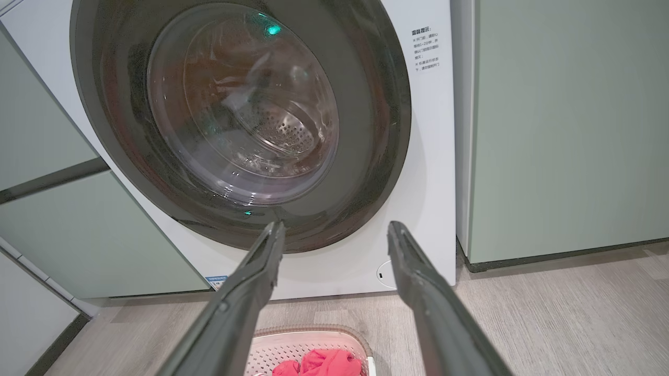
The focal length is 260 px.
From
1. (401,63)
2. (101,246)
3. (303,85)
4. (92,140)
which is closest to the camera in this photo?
(401,63)

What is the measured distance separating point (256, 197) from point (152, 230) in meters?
0.299

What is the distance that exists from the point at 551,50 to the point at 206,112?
1.670 feet

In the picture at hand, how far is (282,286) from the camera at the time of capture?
639 millimetres

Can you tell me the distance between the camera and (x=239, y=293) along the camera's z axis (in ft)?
0.249

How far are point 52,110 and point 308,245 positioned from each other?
1.695 feet

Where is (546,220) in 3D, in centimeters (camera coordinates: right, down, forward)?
(39.7, 6.5, 46.6)

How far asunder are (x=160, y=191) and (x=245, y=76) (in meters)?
0.269

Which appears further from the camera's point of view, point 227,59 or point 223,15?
point 227,59

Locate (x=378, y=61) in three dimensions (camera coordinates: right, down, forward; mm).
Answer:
(55, -149, 307)

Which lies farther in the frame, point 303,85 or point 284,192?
point 284,192

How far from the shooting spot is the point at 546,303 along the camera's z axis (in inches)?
20.18

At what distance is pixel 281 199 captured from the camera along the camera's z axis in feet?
1.548

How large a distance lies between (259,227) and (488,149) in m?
0.417

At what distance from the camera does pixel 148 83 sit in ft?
1.250

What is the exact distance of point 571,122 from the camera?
368 mm

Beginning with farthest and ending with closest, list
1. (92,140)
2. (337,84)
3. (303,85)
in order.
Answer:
(92,140)
(303,85)
(337,84)

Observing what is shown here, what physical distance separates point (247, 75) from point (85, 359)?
99.9 cm

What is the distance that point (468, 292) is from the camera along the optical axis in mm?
582

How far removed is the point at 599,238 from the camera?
1.569 ft

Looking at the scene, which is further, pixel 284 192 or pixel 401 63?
pixel 284 192

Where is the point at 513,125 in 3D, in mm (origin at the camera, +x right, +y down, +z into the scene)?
(270, -91, 378)

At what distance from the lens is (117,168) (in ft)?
1.599
